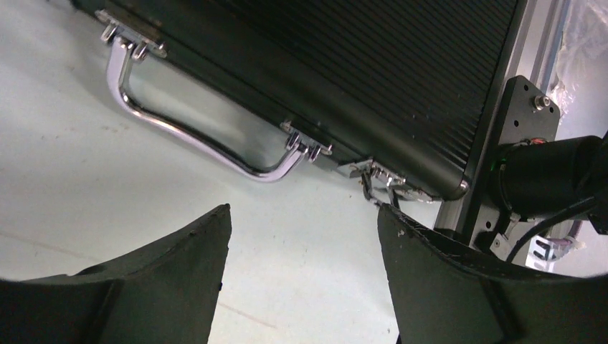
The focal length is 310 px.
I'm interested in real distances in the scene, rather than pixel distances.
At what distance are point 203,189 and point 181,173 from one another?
16 millimetres

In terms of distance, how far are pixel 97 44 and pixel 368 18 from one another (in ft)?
0.492

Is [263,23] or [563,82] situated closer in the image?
[263,23]

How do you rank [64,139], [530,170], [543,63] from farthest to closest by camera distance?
[543,63] > [530,170] > [64,139]

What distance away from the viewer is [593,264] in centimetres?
31.7

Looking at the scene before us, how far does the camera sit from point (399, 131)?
161 mm

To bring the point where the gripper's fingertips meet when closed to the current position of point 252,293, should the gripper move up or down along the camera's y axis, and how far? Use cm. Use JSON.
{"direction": "down", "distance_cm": 5.6}

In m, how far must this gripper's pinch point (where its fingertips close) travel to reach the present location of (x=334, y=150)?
0.051

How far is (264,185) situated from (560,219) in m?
0.217

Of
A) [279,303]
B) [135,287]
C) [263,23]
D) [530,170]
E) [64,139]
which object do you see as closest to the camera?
[135,287]

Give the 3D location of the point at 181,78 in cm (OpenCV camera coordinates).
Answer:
(-7.5, -5.7, 18.5)

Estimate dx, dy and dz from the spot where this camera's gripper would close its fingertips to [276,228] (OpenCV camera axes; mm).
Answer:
(-18, 17, 50)

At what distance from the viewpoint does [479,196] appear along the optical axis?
25.5 cm

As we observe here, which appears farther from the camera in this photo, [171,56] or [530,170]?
[530,170]

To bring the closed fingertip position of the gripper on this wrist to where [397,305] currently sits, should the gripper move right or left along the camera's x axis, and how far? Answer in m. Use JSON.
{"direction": "right", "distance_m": 0.036}

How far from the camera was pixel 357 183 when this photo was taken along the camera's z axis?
22.4 centimetres

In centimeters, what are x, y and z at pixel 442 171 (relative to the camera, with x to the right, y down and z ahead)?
(7.7, 0.0, 17.2)

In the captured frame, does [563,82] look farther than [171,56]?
Yes

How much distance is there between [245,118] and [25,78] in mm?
113

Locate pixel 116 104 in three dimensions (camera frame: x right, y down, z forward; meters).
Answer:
(-0.106, -0.038, 0.171)

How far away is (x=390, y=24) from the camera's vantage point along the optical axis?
0.541ft

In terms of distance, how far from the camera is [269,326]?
19.2cm

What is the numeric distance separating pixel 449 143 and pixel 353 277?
11.1 centimetres

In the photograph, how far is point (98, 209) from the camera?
16.3 centimetres

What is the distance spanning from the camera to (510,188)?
246 mm

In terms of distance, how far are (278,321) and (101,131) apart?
0.152 m

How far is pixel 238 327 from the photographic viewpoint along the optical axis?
0.185m
